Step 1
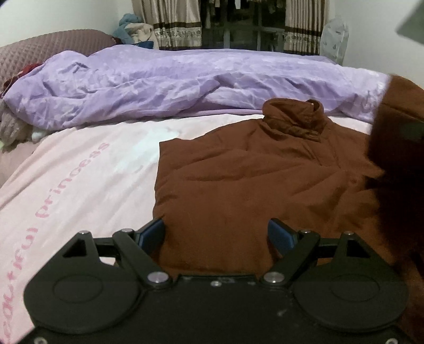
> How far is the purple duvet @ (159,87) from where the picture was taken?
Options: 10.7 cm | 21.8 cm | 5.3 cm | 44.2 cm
44.2 cm
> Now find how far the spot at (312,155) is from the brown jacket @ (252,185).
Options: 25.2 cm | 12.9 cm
12.9 cm
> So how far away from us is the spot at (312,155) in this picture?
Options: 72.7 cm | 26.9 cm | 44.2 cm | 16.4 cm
26.9 cm
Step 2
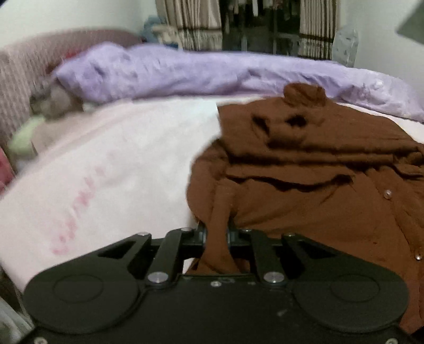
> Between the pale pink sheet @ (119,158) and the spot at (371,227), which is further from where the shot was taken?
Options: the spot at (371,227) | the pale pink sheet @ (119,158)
the pale pink sheet @ (119,158)
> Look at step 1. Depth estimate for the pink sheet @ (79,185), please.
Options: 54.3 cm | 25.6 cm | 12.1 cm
25.6 cm
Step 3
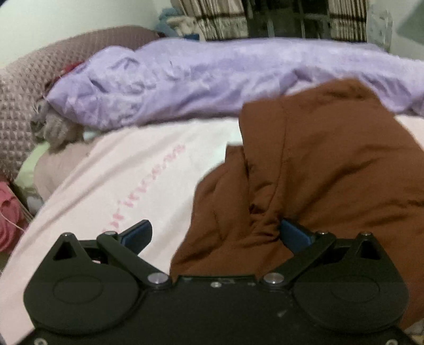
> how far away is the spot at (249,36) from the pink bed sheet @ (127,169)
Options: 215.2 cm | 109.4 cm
215.2 cm
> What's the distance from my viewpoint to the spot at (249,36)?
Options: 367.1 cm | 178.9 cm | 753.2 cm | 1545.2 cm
178.9 cm
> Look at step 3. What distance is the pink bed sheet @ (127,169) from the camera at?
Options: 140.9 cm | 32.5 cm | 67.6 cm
32.5 cm
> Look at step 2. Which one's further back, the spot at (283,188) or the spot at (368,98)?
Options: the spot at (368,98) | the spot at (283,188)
the spot at (368,98)
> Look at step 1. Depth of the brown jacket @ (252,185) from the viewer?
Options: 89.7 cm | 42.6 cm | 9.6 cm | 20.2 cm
20.2 cm
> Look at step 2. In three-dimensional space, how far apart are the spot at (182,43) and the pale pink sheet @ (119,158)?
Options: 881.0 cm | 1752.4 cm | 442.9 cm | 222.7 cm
222.7 cm
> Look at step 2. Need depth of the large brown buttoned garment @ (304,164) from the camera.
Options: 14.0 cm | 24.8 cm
24.8 cm
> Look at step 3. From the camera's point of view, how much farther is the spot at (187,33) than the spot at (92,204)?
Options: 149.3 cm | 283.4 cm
149.3 cm
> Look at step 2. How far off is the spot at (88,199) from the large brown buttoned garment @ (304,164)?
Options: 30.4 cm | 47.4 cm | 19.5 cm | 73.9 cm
30.4 cm
